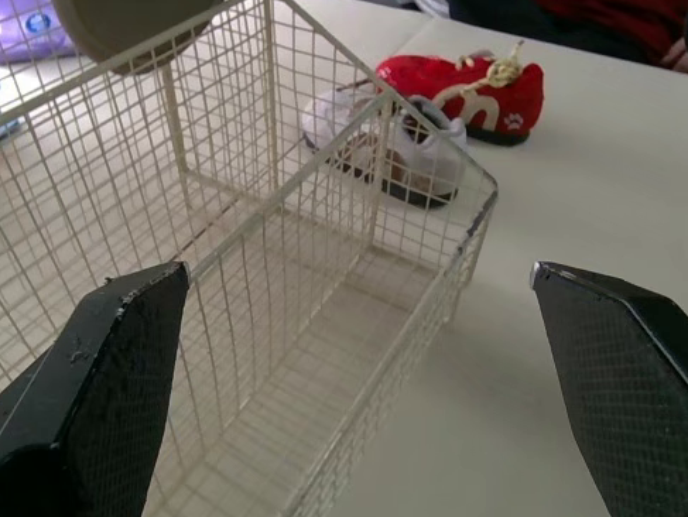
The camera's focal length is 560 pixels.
Depth comparison of the spot at (448,106) and the spot at (625,332): the farther is the spot at (448,106).
In this image, the depth of the spot at (91,314) is roughly seven centimetres.
The nearer to the camera, of the spot at (141,387) and the spot at (386,110), is the spot at (141,387).
The spot at (315,130) lies at roughly forty-four centimetres from the camera.
From where the picture was taken, the spot at (310,239) is about forty centimetres away.
